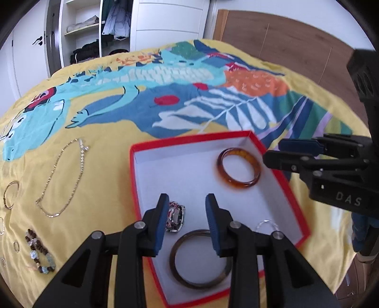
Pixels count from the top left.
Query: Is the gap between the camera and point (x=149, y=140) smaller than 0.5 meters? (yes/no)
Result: yes
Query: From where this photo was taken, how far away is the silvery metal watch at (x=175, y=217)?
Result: 0.164 meters
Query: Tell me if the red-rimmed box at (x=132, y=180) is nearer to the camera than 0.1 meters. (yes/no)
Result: no
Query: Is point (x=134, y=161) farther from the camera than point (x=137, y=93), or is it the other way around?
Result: point (x=137, y=93)
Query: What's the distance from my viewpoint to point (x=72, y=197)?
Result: 0.158 meters
